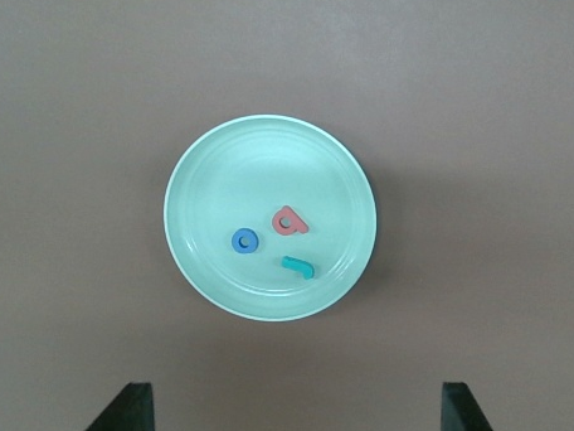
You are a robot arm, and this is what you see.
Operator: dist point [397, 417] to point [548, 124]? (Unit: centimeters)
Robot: roughly 34.0 centimeters
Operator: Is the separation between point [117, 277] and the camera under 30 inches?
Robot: yes
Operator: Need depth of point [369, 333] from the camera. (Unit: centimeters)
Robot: roughly 50.1 centimeters
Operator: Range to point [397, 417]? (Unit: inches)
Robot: roughly 20.5 inches
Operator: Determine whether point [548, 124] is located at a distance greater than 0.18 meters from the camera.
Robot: yes
